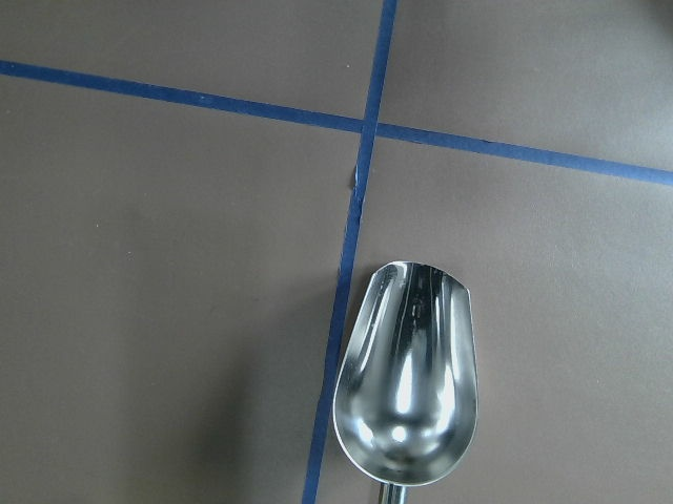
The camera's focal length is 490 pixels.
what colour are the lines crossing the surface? The lines are blue.
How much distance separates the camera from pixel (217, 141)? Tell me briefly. It's about 35.3 centimetres away.
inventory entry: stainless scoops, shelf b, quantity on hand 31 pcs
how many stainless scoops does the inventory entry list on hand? The entry lists 31 pcs on hand.
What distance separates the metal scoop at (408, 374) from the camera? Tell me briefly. That's 34.1 centimetres.
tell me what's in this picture A shiny metal scoop lies on a grey-brown surface divided by blue lines, with its handle running out of the bottom of the frame.
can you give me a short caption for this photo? A shiny scoop resting on a tiled surface.
